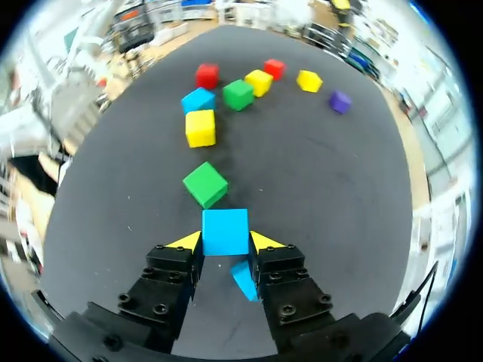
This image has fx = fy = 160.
1. Placing cropped thumbnails of the blue cube at (225, 226) and the small yellow cube at (309, 81) side by side in their original left-to-right order, which would be at the right end, the blue cube at (225, 226) or the small yellow cube at (309, 81)?
the small yellow cube
2. Which way would a fan aimed from the small yellow cube at (309, 81) at the blue cube at (225, 226) push the air, right or left as seen by the camera?
left
